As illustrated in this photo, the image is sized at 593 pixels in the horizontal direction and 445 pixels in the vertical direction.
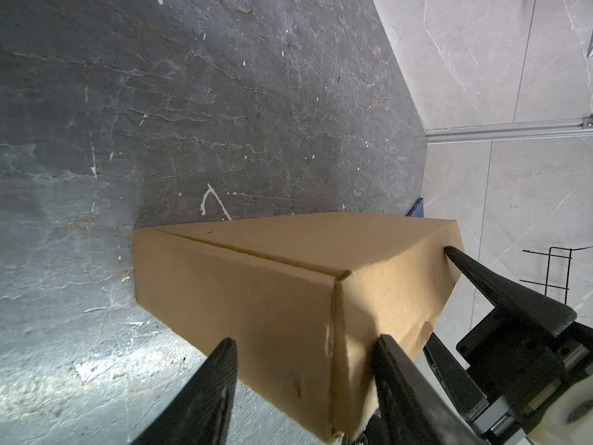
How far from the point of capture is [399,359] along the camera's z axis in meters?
0.077

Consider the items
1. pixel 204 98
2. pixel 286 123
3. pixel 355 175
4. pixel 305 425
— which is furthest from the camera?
pixel 355 175

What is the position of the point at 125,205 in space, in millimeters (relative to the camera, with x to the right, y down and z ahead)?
(-113, -11, 170)

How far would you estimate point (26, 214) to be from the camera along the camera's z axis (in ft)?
0.447

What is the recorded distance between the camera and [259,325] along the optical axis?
0.314ft

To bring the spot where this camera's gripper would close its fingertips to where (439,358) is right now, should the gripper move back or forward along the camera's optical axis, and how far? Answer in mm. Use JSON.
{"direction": "forward", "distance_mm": 83}

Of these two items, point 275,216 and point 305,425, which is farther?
point 275,216

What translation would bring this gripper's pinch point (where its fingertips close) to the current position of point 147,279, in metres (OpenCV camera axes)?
(-0.098, -0.013, 0.069)

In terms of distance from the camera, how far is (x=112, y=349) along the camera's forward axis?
0.175 metres

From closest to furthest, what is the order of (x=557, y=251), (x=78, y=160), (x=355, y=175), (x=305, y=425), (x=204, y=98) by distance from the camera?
1. (x=305, y=425)
2. (x=78, y=160)
3. (x=204, y=98)
4. (x=355, y=175)
5. (x=557, y=251)

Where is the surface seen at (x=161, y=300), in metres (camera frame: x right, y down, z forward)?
(-0.080, 0.043, 0.155)

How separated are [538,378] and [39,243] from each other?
12.05 inches

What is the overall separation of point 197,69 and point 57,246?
0.476ft

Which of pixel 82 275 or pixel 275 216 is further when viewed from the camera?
pixel 275 216

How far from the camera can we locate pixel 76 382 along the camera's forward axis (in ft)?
0.535

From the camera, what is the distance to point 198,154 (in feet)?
0.667

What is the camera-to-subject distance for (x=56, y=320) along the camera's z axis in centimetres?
15.2

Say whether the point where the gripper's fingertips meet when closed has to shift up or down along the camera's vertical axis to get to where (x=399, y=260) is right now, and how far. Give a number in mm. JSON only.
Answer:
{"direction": "up", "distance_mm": 31}

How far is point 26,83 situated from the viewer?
0.129 meters

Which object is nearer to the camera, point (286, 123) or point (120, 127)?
point (120, 127)

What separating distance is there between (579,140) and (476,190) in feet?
0.855

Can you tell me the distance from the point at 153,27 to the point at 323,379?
21.7 cm

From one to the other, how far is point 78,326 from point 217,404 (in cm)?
13.1

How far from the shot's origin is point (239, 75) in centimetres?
22.3

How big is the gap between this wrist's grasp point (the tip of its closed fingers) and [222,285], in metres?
0.044

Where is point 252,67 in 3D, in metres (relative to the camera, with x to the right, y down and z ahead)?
(-0.041, -0.138, 0.233)

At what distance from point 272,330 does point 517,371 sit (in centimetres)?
18.4
